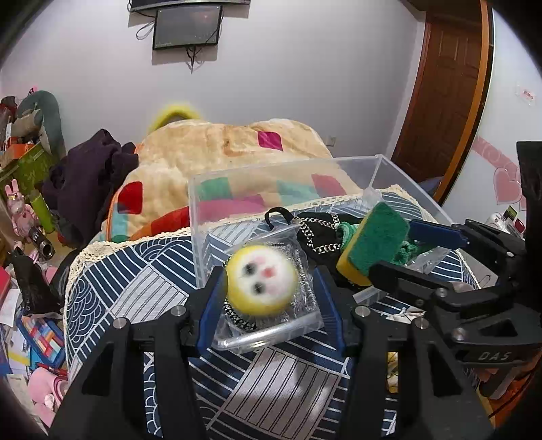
Let me know the depth of pixel column 248, row 140. Give it in inches.

approx. 24.8 in

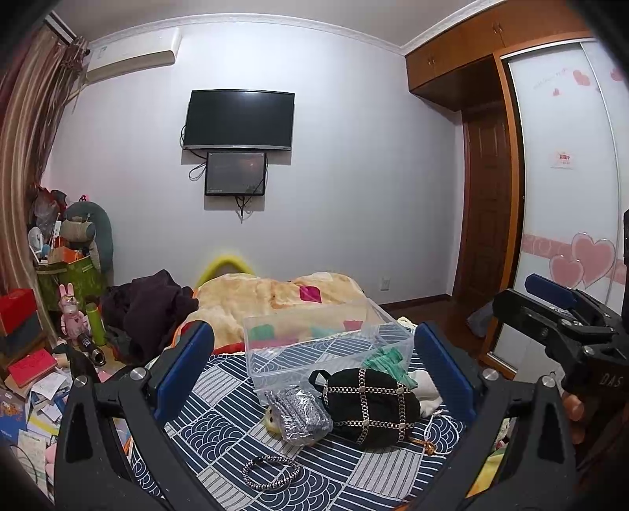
Let me know the depth of pixel column 175, row 299. Give it in inches.

approx. 28.0 in

